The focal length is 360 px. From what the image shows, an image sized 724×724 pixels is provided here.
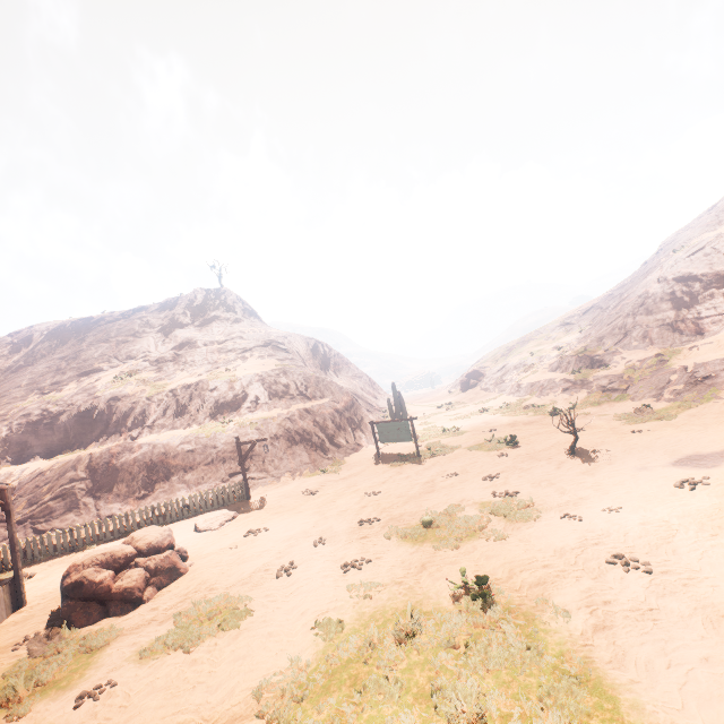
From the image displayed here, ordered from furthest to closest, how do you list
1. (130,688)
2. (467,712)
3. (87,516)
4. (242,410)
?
(242,410) > (87,516) > (130,688) > (467,712)

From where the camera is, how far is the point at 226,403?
2481 cm

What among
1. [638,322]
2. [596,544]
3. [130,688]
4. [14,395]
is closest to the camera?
[130,688]

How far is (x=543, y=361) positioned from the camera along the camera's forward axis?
39.3 metres

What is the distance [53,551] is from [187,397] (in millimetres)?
12259

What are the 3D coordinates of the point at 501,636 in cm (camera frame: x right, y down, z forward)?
(223, 439, 579)

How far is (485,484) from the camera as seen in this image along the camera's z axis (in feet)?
43.0

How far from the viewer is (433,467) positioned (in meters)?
16.8

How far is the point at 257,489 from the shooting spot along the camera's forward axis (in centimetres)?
1848

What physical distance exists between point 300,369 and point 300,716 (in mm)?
25796

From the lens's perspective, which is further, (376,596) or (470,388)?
(470,388)

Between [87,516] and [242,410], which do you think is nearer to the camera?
[87,516]

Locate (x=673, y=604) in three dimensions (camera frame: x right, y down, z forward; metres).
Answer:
(5.03, 3.92, 5.84)

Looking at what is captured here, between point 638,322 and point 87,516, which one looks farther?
point 638,322

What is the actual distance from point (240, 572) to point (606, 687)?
862cm

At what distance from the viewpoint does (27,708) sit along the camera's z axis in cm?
639

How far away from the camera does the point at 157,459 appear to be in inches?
766

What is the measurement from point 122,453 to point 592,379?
100 ft

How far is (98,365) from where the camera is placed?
1377 inches

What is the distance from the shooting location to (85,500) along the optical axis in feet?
59.2

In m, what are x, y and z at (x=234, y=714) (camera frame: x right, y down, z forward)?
(-1.92, 5.33, 5.47)

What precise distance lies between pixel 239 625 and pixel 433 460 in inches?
482

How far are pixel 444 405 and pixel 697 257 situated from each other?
25102mm
